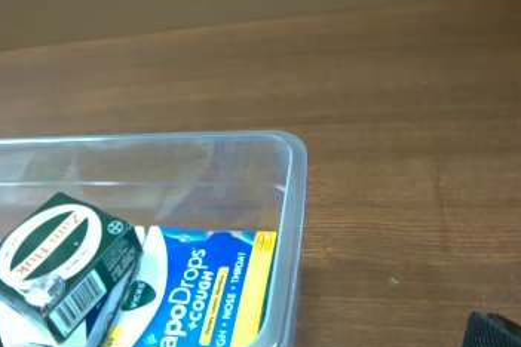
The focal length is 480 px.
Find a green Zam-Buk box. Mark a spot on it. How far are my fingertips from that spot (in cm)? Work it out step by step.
Where the fingertips would meet: at (244, 333), depth ≈ 9.5 cm
Green Zam-Buk box: at (57, 264), depth ≈ 24.2 cm
Ahead = object depth - fingertip depth = 24.2 - 9.5 = 14.7 cm
Right of the fingertips ≈ -9.5 cm
Down from the fingertips ≈ 2.0 cm
Distance = √(ahead² + right² + down²) = √(14.7² + (-9.5)² + 2.0²) = 17.6 cm
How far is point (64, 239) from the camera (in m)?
0.254
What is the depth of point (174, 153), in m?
0.272
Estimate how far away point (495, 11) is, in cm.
52.3
